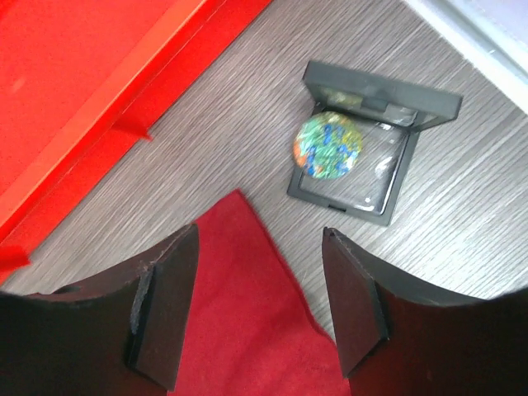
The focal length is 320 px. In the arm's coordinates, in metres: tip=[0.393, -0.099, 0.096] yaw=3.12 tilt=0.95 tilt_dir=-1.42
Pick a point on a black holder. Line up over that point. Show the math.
Black holder: pixel (371, 98)
Where the gripper would land: (287, 229)
Offset right in the image ≈ 0.051 m
Offset up in the image ≈ 0.062 m
Image right, in the arm's axes = (cos(yaw), sin(yaw)) = (cos(3.12), sin(3.12)) = (-1.000, 0.022)
Image up, in the arm's axes = (-sin(yaw), cos(yaw)) = (-0.022, -1.000)
Move = offset right · image right + offset up · image up = 0.051 · (-1.000, 0.022) + 0.062 · (-0.022, -1.000) = (-0.052, -0.061) m
Goal = tip + move = (0.393, -0.099) + (-0.052, -0.061) = (0.341, -0.160) m
Length of the move = √((-0.052)² + (-0.061)²) = 0.080 m
Lined up before the move (within 0.02 m)? 0.080 ≥ 0.02, so no
